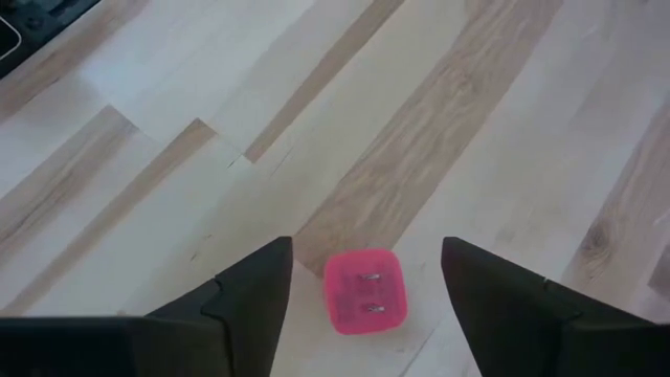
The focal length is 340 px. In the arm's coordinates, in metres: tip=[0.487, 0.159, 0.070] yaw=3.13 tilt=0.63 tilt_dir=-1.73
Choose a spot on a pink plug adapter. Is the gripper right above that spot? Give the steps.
Pink plug adapter: pixel (363, 291)
Spot straight below the gripper: (350, 257)
Error right in the image ~ 0.006 m
Error up in the image ~ -0.014 m
Image right, in the arm's axes = (cos(yaw), sin(yaw)) = (cos(3.13), sin(3.13)) = (-1.000, 0.012)
Image up, in the arm's axes = (-sin(yaw), cos(yaw)) = (-0.012, -1.000)
Move = error right * image right + error up * image up = 0.006 * (-1.000, 0.012) + (-0.014) * (-0.012, -1.000) = (-0.006, 0.014) m
Goal = tip + move = (0.487, 0.159) + (-0.006, 0.014) = (0.481, 0.173) m
Distance to move = sqrt((-0.006)**2 + 0.014**2) = 0.015 m
Lined up (within 0.02 m)? 0.015 < 0.02, so yes
